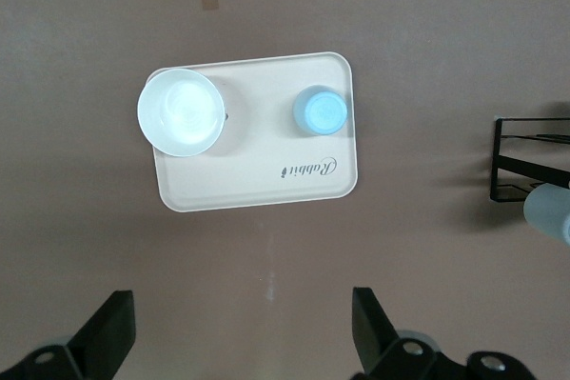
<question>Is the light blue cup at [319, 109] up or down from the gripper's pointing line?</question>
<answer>up</answer>
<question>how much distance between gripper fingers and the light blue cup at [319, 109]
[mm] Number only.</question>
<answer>335</answer>
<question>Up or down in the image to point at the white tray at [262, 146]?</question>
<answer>up</answer>
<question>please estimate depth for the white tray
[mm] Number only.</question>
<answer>568</answer>
